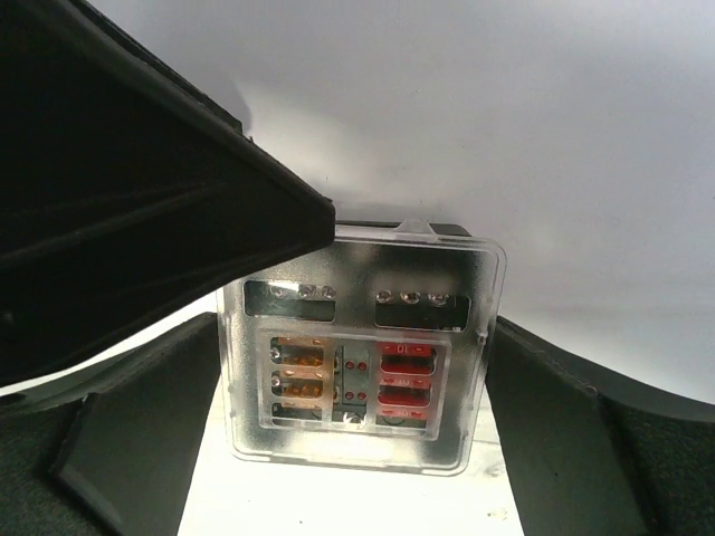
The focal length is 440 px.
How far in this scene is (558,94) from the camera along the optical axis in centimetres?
17.7

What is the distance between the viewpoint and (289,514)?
0.758 feet

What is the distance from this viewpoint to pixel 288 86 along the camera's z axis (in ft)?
0.60

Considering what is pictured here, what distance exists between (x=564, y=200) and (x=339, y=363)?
0.12 meters

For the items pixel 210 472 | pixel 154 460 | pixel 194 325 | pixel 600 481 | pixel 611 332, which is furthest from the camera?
pixel 210 472

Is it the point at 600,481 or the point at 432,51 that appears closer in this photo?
the point at 600,481

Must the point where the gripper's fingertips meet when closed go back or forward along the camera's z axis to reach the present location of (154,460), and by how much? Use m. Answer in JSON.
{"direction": "back", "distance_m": 0.046}

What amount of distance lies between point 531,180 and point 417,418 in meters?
0.11

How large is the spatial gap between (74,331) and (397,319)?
88mm

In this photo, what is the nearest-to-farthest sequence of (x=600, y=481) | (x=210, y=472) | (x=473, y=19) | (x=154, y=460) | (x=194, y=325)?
1. (x=600, y=481)
2. (x=154, y=460)
3. (x=194, y=325)
4. (x=473, y=19)
5. (x=210, y=472)

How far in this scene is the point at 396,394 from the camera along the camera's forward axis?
14.7 centimetres

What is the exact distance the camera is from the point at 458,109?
18.0 centimetres

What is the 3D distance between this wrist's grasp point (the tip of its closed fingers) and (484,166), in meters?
0.09

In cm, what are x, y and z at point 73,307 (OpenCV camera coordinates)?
(-5.4, 0.6, 8.4)

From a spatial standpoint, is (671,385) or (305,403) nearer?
(305,403)

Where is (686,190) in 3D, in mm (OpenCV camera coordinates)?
(136, -34, 183)

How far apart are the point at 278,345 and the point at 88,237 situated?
0.243 feet

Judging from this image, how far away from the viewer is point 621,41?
171 millimetres

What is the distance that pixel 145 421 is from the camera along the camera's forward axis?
3.89 inches

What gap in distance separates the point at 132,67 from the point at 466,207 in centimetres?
14.0

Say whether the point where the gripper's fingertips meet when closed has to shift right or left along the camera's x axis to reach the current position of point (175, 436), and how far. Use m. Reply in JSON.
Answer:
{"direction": "left", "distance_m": 0.041}

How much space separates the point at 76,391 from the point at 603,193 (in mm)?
193

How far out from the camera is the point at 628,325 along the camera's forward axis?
0.647 ft

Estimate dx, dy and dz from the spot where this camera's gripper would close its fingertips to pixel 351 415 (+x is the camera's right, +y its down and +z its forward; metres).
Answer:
(0.003, 0.030, 0.000)

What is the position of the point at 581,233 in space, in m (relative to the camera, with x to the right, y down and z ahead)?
(0.095, -0.017, 0.189)

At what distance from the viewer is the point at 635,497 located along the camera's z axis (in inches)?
2.55

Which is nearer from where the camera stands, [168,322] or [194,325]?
[194,325]
